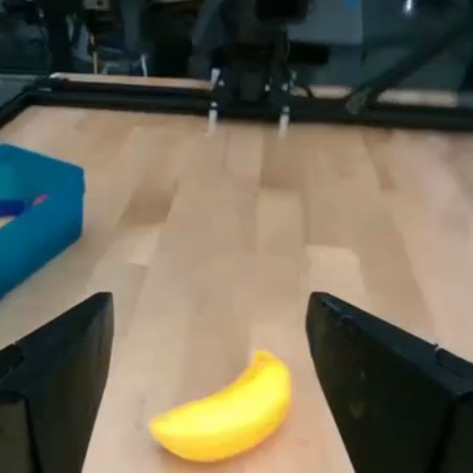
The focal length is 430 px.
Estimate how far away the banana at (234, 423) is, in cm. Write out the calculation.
Real size ≈ 3.6 cm
Endpoints: (214, 392), (251, 448)
Apparent size = √((251 - 214)² + (448 - 392)²) = 67 px
Depth = focal length · real size / apparent size = 430 · 3.6 / 67 = 23.1 cm
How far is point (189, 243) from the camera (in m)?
0.413
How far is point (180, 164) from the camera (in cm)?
54.1
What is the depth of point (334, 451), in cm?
25.1
